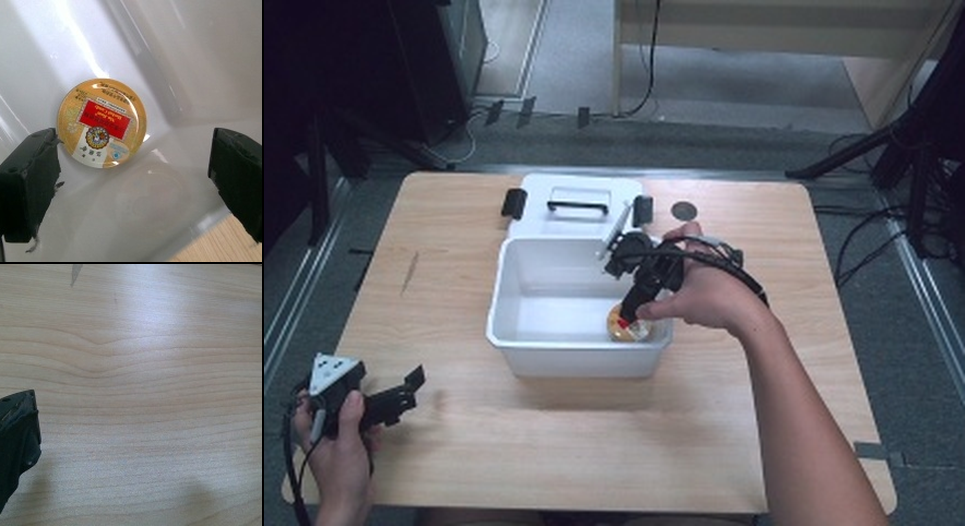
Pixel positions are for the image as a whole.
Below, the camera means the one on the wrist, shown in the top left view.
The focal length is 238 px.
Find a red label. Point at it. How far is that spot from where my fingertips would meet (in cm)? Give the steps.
Where the fingertips would meet: at (134, 144), depth ≈ 11.2 cm
Red label: at (103, 123), depth ≈ 18.1 cm
Ahead = object depth - fingertip depth = 18.1 - 11.2 = 6.9 cm
Right of the fingertips ≈ -1.8 cm
Down from the fingertips ≈ -1.2 cm
Distance = √(ahead² + right² + down²) = √(6.9² + (-1.8)² + (-1.2)²) = 7.2 cm
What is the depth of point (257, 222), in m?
0.07
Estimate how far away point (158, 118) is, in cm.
21.3
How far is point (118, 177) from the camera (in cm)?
19.3
